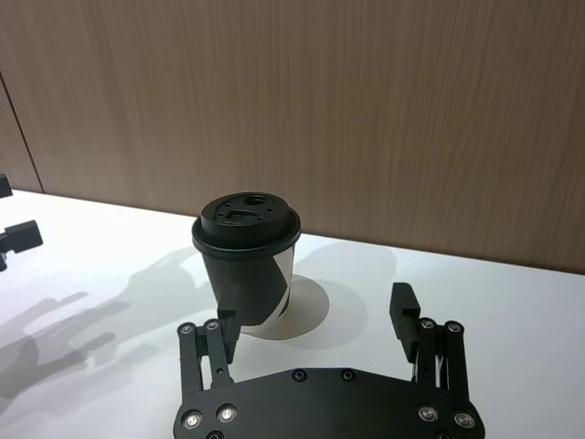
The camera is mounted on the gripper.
Of point (256, 366) and point (36, 37), the one sitting further away is point (36, 37).
In this photo, of point (350, 295) and point (409, 239), the one closer to the camera is point (350, 295).
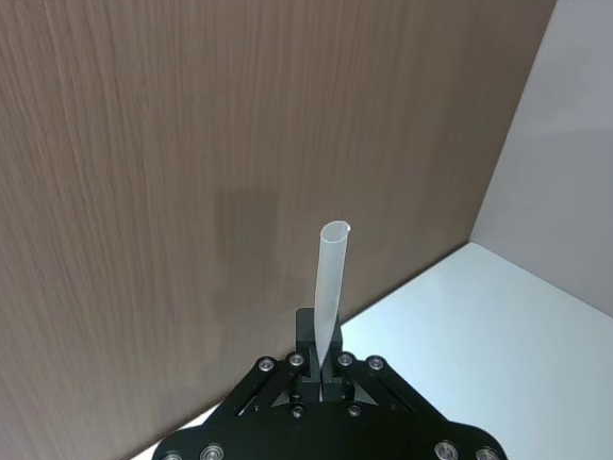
Of point (564, 110) and point (514, 266), the one sitting further away is point (514, 266).
In this photo, of point (230, 266) and point (291, 310), the one closer to the camera is point (230, 266).
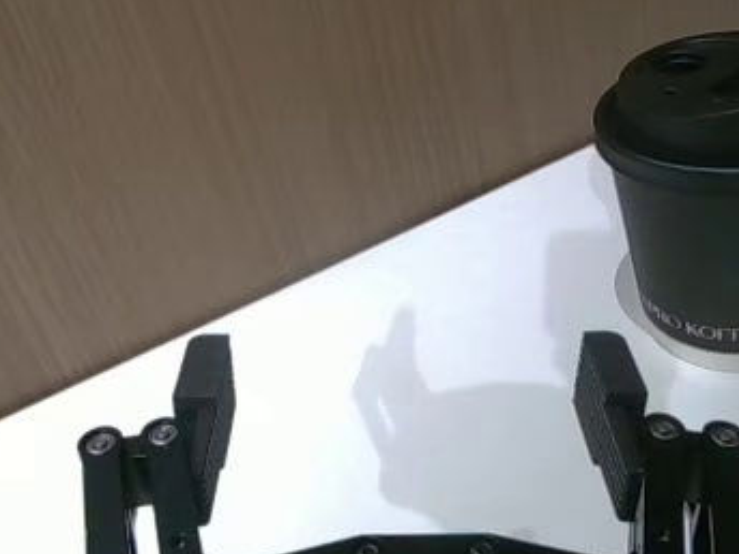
Of point (669, 525) and point (381, 338), the one sitting further away is point (381, 338).
In this photo, of point (430, 273) and point (733, 368), the one closer to the camera is point (733, 368).
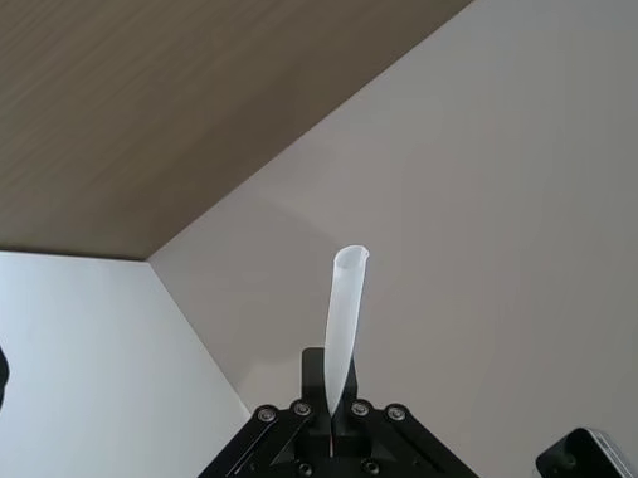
Of point (408, 464) and point (456, 362), the one sitting further away is point (456, 362).
In this photo, of point (24, 399) and point (140, 461), the one closer to the camera is point (24, 399).
